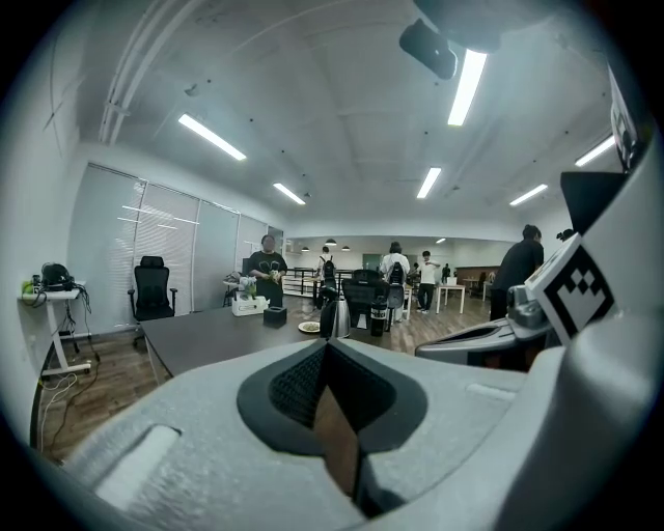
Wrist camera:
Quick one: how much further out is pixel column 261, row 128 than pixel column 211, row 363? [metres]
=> 1.91 m
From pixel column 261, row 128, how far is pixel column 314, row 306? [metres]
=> 4.34 m
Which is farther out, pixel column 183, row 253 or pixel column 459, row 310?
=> pixel column 459, row 310
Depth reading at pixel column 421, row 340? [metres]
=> 2.14 m
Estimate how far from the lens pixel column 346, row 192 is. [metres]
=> 4.74 m
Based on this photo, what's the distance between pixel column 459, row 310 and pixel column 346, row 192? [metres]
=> 4.93 m
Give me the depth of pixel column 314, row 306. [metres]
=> 4.21 m
